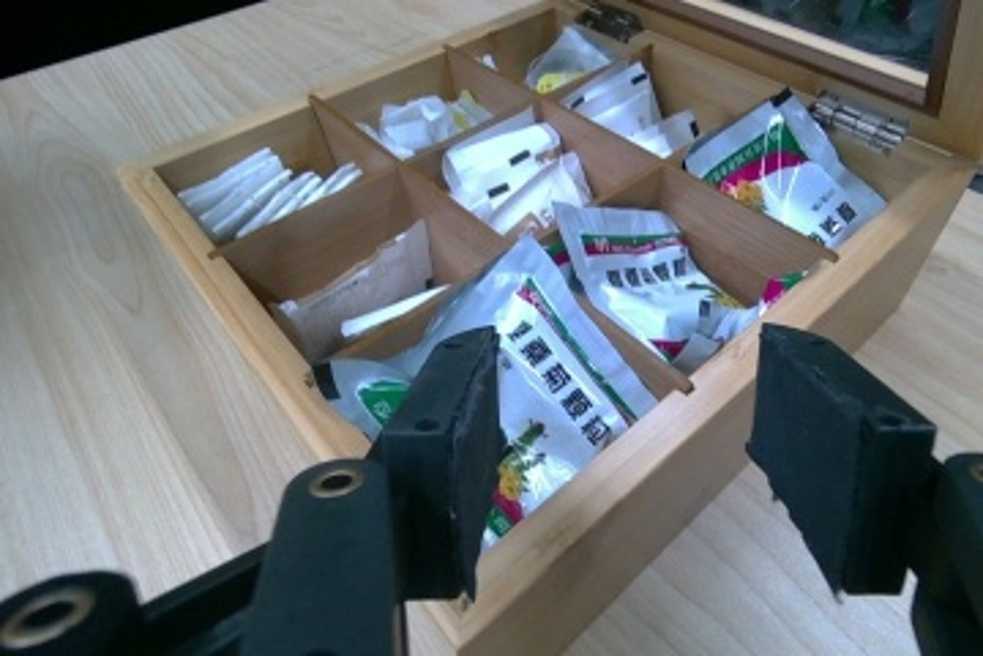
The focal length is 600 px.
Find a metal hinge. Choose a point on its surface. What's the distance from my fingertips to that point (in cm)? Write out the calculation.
Where the fingertips would meet: pixel (624, 362), depth ≈ 11.2 cm
Metal hinge: pixel (875, 129), depth ≈ 22.9 cm
Ahead = object depth - fingertip depth = 22.9 - 11.2 = 11.7 cm
Right of the fingertips ≈ 10.6 cm
Down from the fingertips ≈ -8.3 cm
Total distance = sqrt(ahead^2 + right^2 + down^2) = sqrt(11.7^2 + 10.6^2 + (-8.3)^2) = 17.8 cm
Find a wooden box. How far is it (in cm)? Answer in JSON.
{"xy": [722, 56], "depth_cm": 26.7}
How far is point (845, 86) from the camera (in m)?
0.235
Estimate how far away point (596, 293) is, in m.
0.180
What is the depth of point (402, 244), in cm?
22.2
